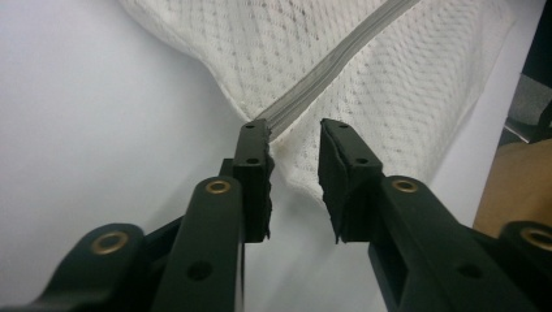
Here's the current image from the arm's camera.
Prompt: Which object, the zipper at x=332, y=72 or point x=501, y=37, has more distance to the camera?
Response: Looks like point x=501, y=37.

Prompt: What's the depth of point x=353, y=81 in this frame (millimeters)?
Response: That's 168 millimeters.

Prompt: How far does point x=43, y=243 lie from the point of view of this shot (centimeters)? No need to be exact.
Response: Close to 12 centimeters.

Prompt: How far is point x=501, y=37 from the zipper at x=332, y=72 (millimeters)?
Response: 205 millimeters

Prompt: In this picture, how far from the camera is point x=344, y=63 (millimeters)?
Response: Roughly 169 millimeters.

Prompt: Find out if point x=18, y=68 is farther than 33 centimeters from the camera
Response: no

